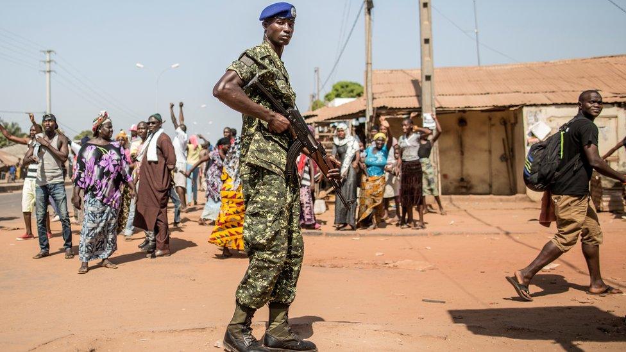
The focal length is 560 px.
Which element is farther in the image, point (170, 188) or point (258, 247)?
point (170, 188)

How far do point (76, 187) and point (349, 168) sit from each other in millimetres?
5059

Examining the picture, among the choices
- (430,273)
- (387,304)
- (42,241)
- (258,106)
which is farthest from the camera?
(42,241)

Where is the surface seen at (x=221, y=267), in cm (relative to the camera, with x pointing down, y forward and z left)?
(118, 721, 117)

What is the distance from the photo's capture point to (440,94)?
16703 mm

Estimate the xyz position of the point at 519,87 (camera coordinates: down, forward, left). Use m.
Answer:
(-2.63, 16.69, -6.15)

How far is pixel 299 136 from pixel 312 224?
285 inches

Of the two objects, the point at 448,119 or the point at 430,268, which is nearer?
the point at 430,268

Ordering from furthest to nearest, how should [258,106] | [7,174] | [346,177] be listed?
[7,174], [346,177], [258,106]

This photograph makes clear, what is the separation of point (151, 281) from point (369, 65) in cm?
1171

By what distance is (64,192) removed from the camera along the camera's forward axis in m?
8.23

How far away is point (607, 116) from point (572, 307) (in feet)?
37.8

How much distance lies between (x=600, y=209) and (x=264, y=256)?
1106 cm

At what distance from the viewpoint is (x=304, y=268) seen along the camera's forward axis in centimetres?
715

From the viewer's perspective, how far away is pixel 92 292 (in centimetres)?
584

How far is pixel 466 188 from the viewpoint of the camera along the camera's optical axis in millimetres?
18062

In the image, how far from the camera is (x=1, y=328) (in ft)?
14.8

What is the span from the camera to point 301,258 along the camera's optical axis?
380 centimetres

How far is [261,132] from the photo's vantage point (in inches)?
144

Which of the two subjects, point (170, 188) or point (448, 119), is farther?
point (448, 119)

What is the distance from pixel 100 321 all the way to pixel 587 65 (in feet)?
58.3

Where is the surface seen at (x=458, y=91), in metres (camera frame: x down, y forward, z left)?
(-2.54, 16.88, -4.37)

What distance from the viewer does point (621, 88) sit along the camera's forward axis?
1562cm
